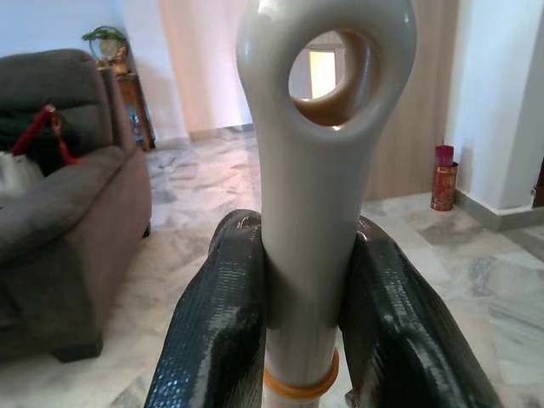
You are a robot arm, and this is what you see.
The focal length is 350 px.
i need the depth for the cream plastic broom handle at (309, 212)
Roughly 2.6 inches from the viewpoint.
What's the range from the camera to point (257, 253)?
Roughly 2.7 inches.
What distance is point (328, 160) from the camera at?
Looks like 2.4 inches.
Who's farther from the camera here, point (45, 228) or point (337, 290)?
I'd go with point (45, 228).
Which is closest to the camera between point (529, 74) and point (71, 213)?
The nearer one is point (71, 213).
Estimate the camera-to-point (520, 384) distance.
Maybe 34.8 inches.
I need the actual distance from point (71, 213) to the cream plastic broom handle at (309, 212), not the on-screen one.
~40.4 inches
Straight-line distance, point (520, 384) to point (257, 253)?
Roughly 44.8 inches.
